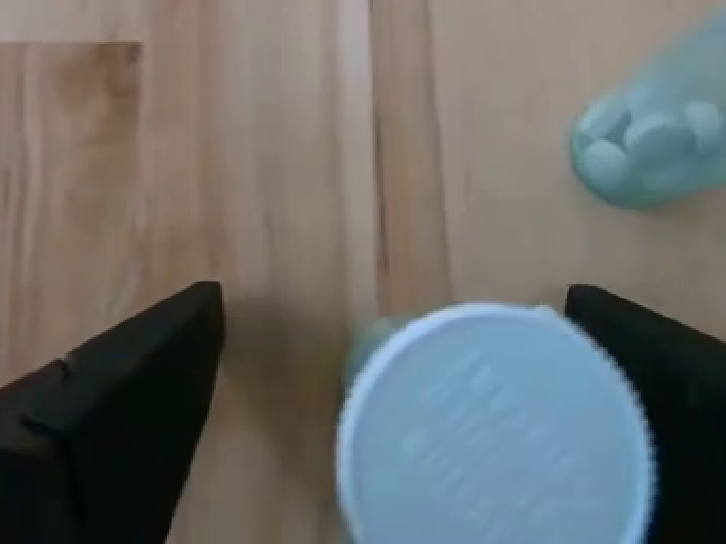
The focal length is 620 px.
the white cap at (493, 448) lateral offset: 0.3 centimetres right.
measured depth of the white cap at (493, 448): 5.5 centimetres.
